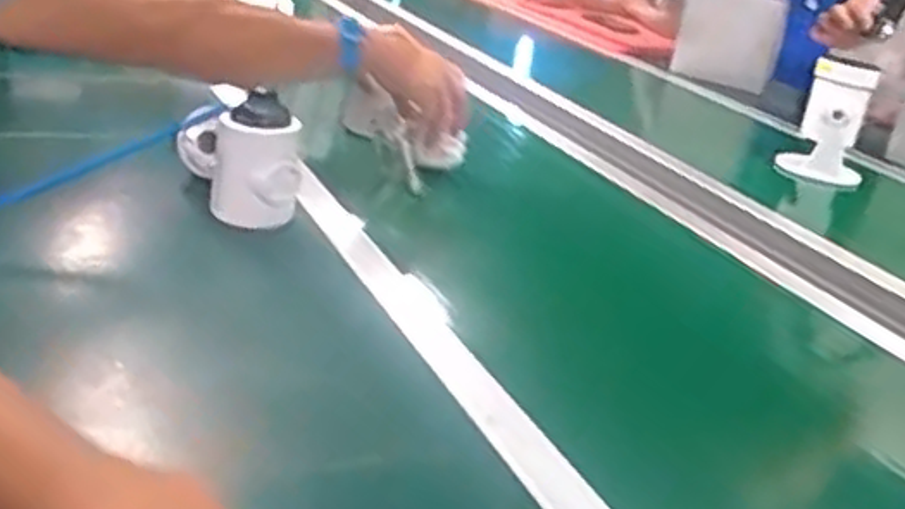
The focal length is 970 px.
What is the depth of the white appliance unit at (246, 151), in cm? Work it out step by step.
Edges: (254, 90), (254, 231)
Physical size ≈ 13.7 cm
Size in pixels = 231 - 90 = 141 px
Depth = focal length * physical size / size in pixels = 970 * 13.7 / 141 = 94.2 cm
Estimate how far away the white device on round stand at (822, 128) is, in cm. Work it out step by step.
Edges: (841, 58), (814, 183)
Physical size ≈ 18.9 cm
Size in pixels = sqrt((841 - 814)^2 + (183 - 58)^2) = 128 px
Depth = focal length * physical size / size in pixels = 970 * 18.9 / 128 = 143.2 cm
